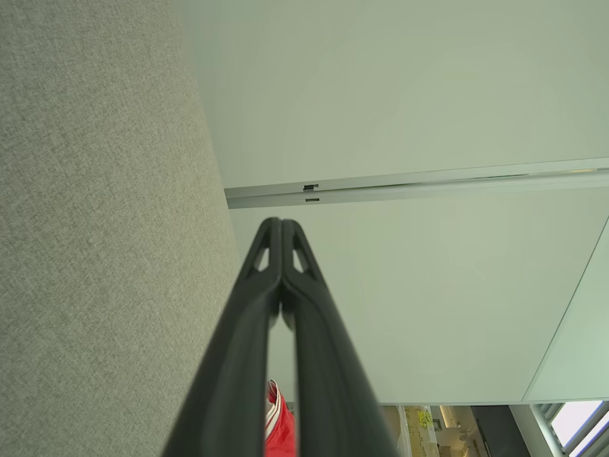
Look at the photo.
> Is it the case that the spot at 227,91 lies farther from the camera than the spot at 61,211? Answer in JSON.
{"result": true}
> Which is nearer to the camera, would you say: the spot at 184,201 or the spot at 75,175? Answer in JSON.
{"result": "spot at 75,175"}
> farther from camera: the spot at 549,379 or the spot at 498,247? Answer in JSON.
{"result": "spot at 549,379"}
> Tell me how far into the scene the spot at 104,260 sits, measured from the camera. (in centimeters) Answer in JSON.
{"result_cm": 19.6}
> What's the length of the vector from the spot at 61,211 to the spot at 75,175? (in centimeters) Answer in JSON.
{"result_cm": 2.2}
